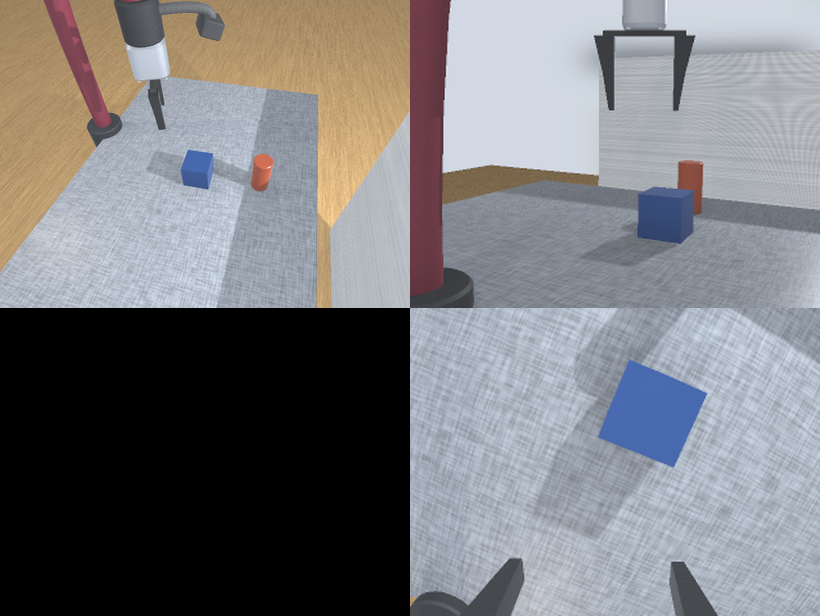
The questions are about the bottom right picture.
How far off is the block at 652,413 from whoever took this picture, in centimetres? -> 25.1 cm.
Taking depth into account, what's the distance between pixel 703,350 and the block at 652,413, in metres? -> 0.086 m.
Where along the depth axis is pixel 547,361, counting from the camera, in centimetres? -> 29.8 cm.
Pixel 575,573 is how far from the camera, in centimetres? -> 34.7 cm.
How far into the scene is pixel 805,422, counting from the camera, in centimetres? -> 30.6 cm.
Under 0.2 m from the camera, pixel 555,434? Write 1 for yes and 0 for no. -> 0
